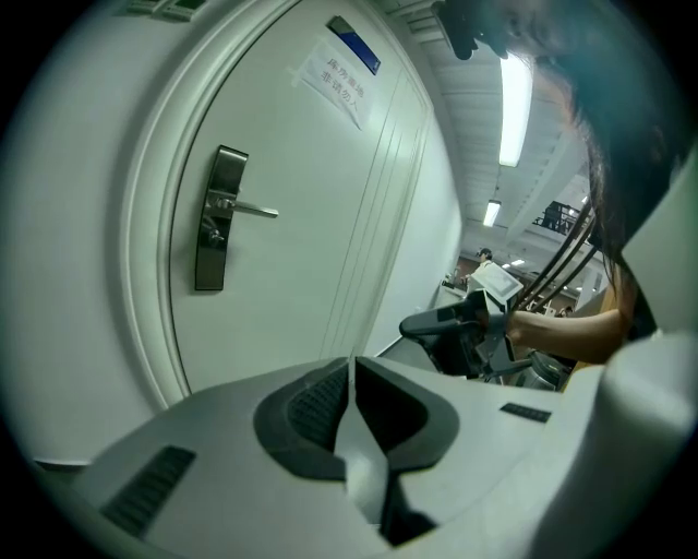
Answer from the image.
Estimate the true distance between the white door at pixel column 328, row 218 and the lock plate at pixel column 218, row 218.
Approximately 33.2 cm.

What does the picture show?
A fisheye view past a gripper shows a closed white door with a lever handle and a paper notice, with a person on the right.

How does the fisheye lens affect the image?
Curved distortion and dark corners

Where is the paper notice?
It is on the door, just below a small blue sign.

